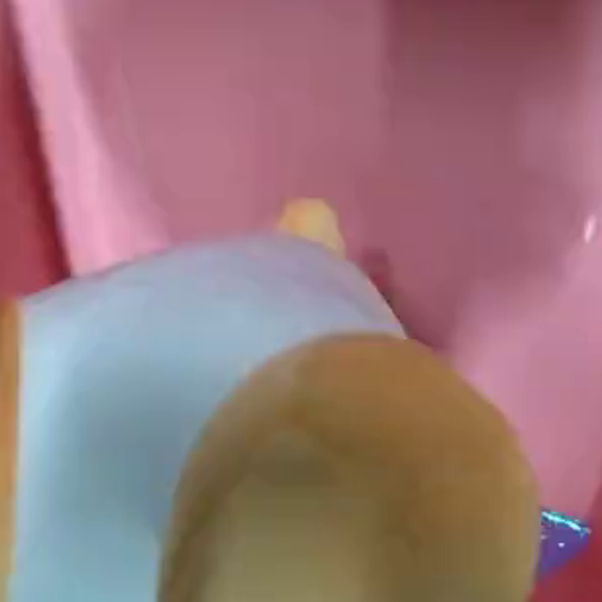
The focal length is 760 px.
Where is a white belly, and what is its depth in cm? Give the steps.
Location: (136, 350)
Edge pixels: (8, 598), (272, 235)
Size in the image = sqrt((272 - 8)^2 + (598 - 235)^2) = 449 px
Real size ≈ 7.3 cm
Distance = focal length * real size / size in the image = 760 * 7.3 / 449 = 12.4 cm
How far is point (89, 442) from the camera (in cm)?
11.1
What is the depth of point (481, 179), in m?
0.255
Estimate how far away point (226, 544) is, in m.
0.087
